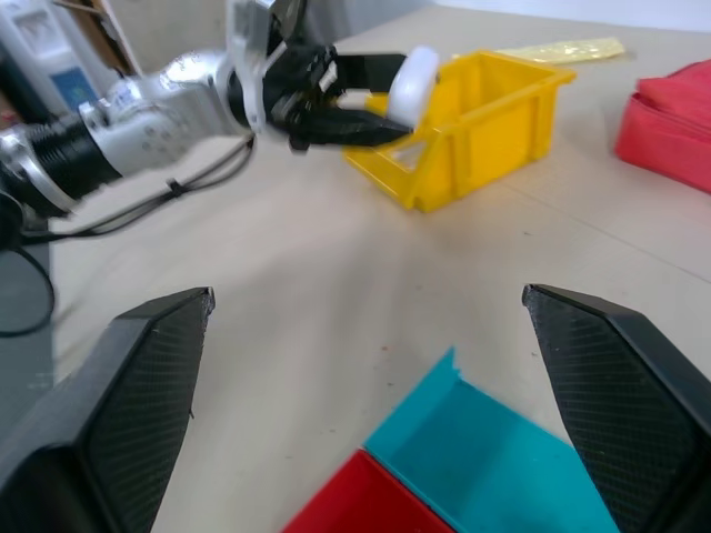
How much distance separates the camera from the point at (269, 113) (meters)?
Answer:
Estimated at 0.284 meters.
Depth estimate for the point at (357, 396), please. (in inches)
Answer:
It's 10.9 inches away.
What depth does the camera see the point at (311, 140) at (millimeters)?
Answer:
It's roughly 287 millimeters from the lens.
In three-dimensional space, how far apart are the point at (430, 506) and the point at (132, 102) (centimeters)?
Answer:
30.3 centimeters
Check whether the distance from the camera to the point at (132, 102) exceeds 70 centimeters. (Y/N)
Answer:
N.
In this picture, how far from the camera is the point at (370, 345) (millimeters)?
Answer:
The depth is 303 millimeters.
